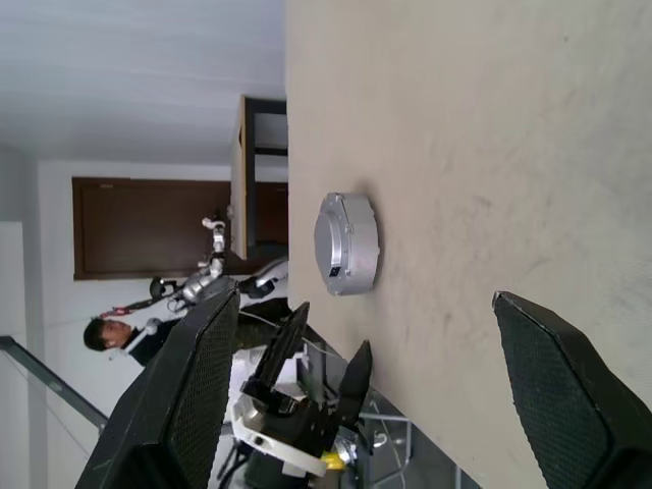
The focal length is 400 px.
The spot at pixel [573, 307] has a depth from the camera of 0.153 metres.
Depth-wise, of the housing seen at [346, 246] and the spot at pixel [633, 291], the nearer is the spot at pixel [633, 291].
From the lens, the spot at pixel [542, 282] is about 0.168 metres away.
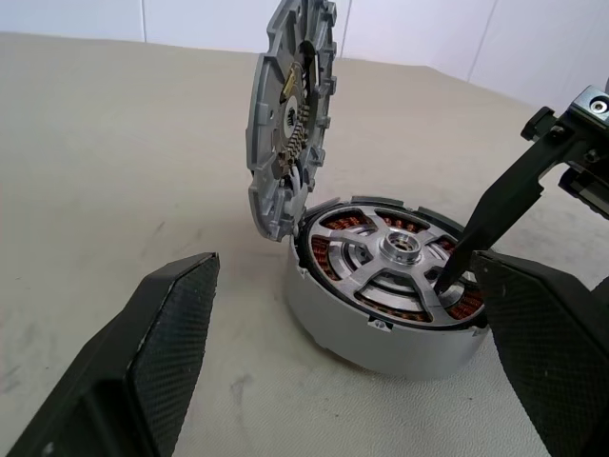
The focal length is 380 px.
The spoked rotor seen at [400, 261] has a depth from the camera of 0.164 metres.
Depth-wise, of the spot at pixel [261, 278] and the lid seen at [284, 113], the nearer is the lid seen at [284, 113].
From the lens, the spot at pixel [261, 226] is about 0.134 metres away.
